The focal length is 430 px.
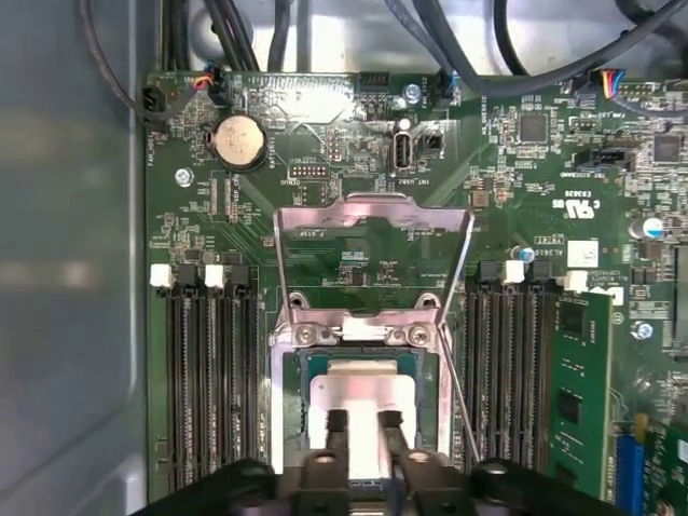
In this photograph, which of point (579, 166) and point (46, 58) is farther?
point (579, 166)

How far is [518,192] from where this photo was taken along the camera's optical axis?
7.10 inches

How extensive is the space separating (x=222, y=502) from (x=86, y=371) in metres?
0.077

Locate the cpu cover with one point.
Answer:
(371, 207)

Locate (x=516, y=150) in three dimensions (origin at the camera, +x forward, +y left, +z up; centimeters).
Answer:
(18.0, -7.2, 4.5)

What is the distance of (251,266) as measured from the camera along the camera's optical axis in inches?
7.01

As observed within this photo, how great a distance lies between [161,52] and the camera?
0.188 m

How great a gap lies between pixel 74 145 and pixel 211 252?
0.062 meters

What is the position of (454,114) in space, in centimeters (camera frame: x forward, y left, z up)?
(17.9, -4.6, 6.0)

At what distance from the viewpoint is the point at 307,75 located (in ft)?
0.583

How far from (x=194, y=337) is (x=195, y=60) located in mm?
123

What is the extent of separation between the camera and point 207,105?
0.580 feet

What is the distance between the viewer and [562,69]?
0.565 ft

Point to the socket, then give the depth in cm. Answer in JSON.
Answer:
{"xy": [277, 402], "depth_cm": 17.7}

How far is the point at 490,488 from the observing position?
102mm

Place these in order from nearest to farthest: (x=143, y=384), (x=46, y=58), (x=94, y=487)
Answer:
(x=46, y=58) → (x=94, y=487) → (x=143, y=384)

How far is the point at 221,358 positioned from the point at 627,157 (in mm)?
183

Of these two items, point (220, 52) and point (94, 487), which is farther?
point (220, 52)

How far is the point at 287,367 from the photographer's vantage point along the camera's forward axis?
0.177 metres
